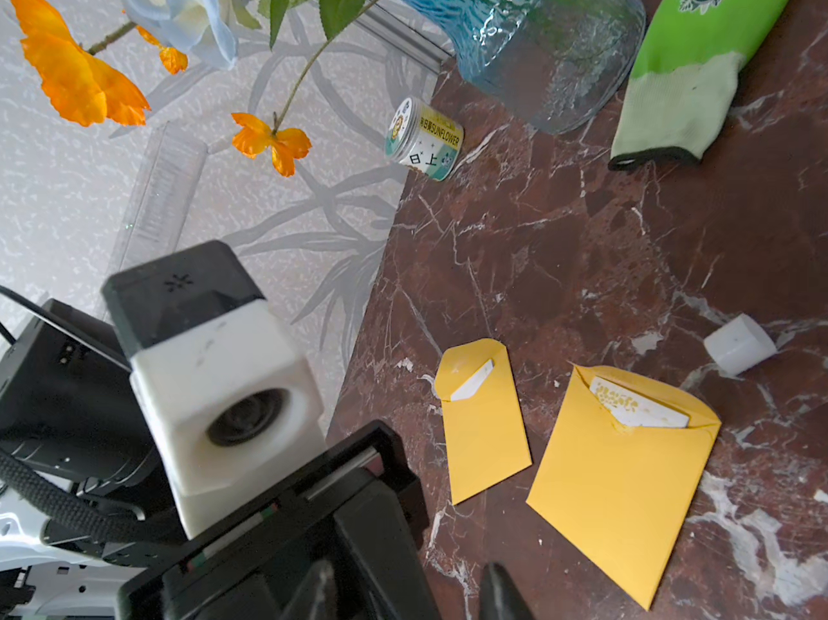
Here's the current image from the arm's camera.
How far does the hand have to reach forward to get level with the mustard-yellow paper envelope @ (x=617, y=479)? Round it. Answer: 15 centimeters
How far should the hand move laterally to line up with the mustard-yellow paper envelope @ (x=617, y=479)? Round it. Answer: 14 centimeters right
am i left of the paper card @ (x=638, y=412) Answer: yep
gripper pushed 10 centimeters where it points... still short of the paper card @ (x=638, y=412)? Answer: yep
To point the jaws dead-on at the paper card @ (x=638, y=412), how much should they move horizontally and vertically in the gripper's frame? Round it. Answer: 15 centimeters right, then 8 centimeters down
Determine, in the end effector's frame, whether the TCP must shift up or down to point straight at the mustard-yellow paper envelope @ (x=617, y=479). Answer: down
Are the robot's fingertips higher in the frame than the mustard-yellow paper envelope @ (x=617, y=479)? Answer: nope
